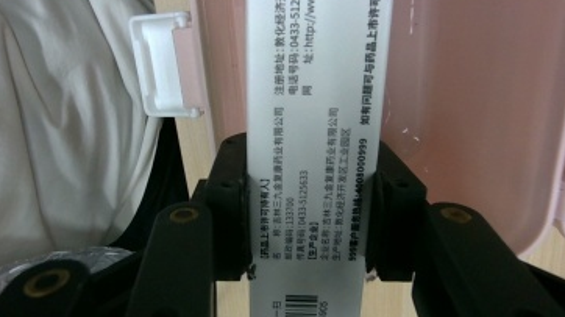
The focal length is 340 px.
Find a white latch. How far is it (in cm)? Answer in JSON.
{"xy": [163, 83], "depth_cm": 16.0}
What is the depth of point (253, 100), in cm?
7.6
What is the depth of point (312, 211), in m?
0.084
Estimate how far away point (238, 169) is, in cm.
8.1
